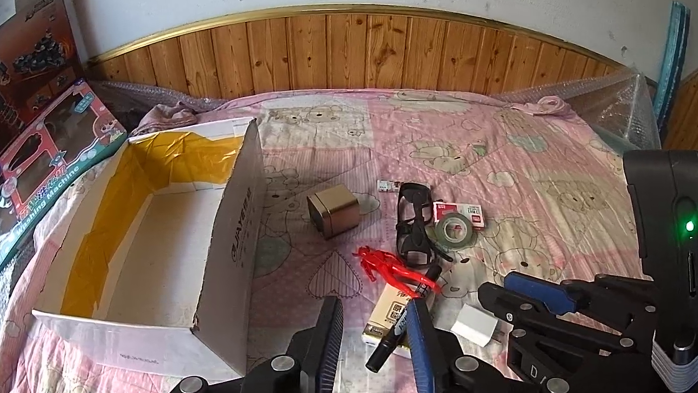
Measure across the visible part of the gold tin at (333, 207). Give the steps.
Real size: about 6.1 cm
Edge pixels: (328, 187), (341, 234)
Apparent size = sqrt((341 - 328)^2 + (234 - 187)^2) = 49 px
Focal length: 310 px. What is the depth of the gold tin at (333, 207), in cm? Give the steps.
Distance = focal length * real size / apparent size = 310 * 6.1 / 49 = 38.6 cm
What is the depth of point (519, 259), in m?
0.38
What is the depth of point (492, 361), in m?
0.28
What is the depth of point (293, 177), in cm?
47.9
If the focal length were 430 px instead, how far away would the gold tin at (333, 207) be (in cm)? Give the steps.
Distance = focal length * real size / apparent size = 430 * 6.1 / 49 = 53.5 cm
